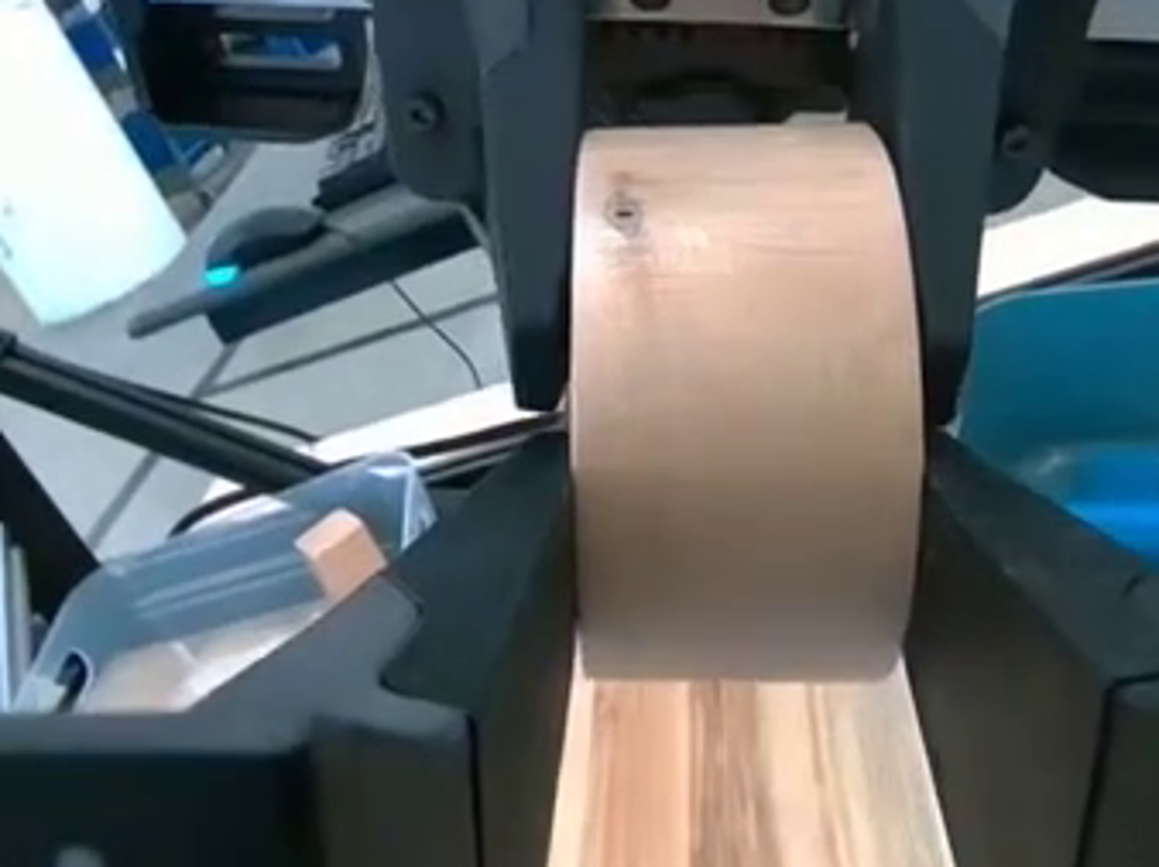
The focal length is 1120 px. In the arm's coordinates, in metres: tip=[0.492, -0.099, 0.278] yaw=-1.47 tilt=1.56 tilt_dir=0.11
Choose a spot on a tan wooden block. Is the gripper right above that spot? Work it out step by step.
Tan wooden block: pixel (738, 388)
Where the gripper would land: (713, 486)
Error right in the image ≈ 0.005 m
Error up in the image ≈ -0.006 m (as if seen from straight overhead; perspective puts the point's pixel above the landing spot)
Image right, in the arm's axes = (cos(yaw), sin(yaw)) = (cos(-1.47), sin(-1.47)) = (0.101, -0.995)
Image up, in the arm's axes = (-sin(yaw), cos(yaw)) = (0.995, 0.101)
Move = error right · image right + error up · image up = 0.005 · (0.101, -0.995) + (-0.006) · (0.995, 0.101) = (-0.005, -0.006) m
New position = tip + move = (0.492, -0.099) + (-0.005, -0.006) = (0.487, -0.105) m
Distance to move = √((-0.005)² + (-0.006)²) = 0.008 m
Lined up (within 0.02 m)? 0.008 < 0.02, so yes
